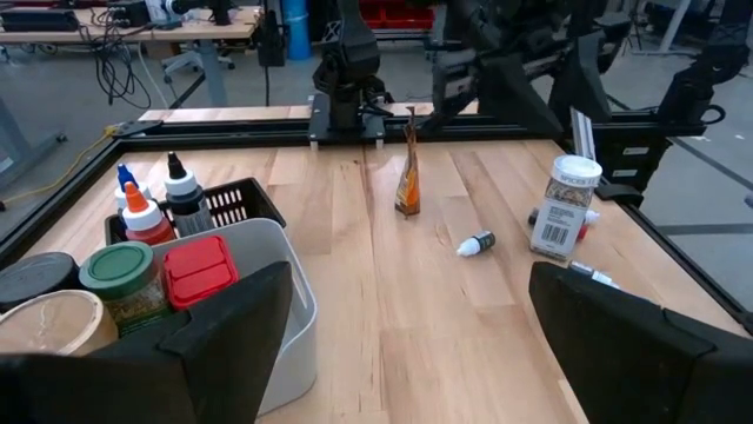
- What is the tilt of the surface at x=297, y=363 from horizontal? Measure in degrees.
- Roughly 85 degrees
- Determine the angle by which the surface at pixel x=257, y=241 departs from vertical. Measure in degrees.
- Roughly 1 degree
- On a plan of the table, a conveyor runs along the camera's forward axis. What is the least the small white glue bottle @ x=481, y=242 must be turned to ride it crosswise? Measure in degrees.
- Roughly 30 degrees
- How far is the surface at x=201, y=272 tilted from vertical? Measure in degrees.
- Roughly 86 degrees
